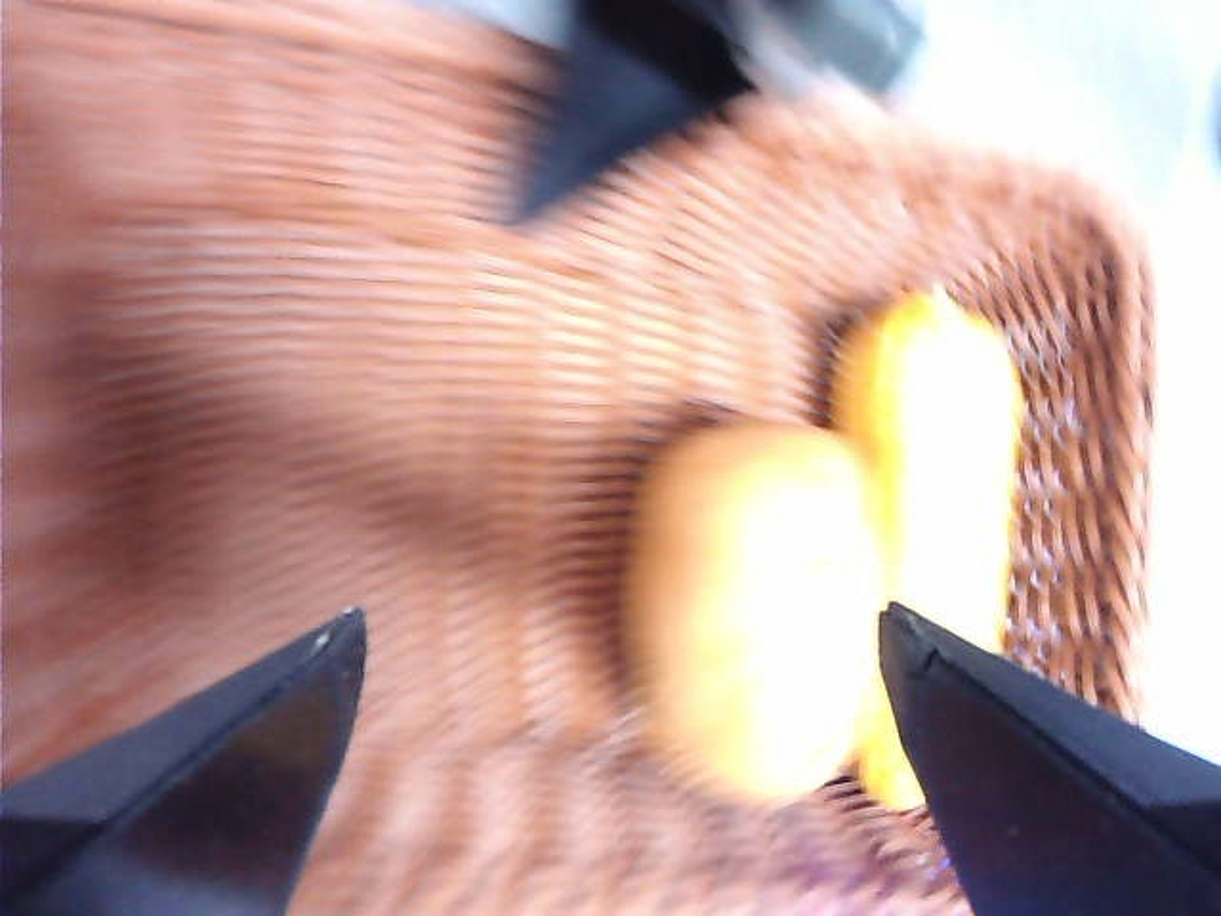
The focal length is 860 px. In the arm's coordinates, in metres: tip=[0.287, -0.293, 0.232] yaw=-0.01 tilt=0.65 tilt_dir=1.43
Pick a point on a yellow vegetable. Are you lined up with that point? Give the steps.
Yellow vegetable: at (956, 437)
Where the gripper would land if it went straight down: (590, 668)
Gap right in the image: about 0.093 m
Gap up in the image: about 0.057 m
Image right, in the arm's axes = (cos(yaw), sin(yaw)) = (cos(-0.01), sin(-0.01)) = (1.000, -0.010)
Image up, in the arm's axes = (-sin(yaw), cos(yaw)) = (0.010, 1.000)
Move = gap right * image right + gap up * image up = 0.093 * (1.000, -0.010) + 0.057 * (0.010, 1.000) = (0.094, 0.056) m
New position = tip + move = (0.287, -0.293) + (0.094, 0.056) = (0.381, -0.237) m
Distance to move = sqrt(0.094^2 + 0.056^2) = 0.109 m
Lined up (within 0.02 m)? 0.109 >= 0.02, so no
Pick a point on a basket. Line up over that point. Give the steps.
Basket: at (308, 390)
Where the gripper would land if it went straight down: (590, 668)
Gap right in the image: about -0.069 m
Gap up in the image: about 0.062 m
Image right, in the arm's axes = (cos(yaw), sin(yaw)) = (cos(-0.01), sin(-0.01)) = (1.000, -0.010)
Image up, in the arm's axes = (-sin(yaw), cos(yaw)) = (0.010, 1.000)
Move = gap right * image right + gap up * image up = -0.069 * (1.000, -0.010) + 0.062 * (0.010, 1.000) = (-0.068, 0.063) m
New position = tip + move = (0.287, -0.293) + (-0.068, 0.063) = (0.219, -0.230) m
Distance to move = sqrt((-0.068)^2 + 0.063^2) = 0.093 m
Already lined up (within 0.02 m)? 0.093 >= 0.02, so no
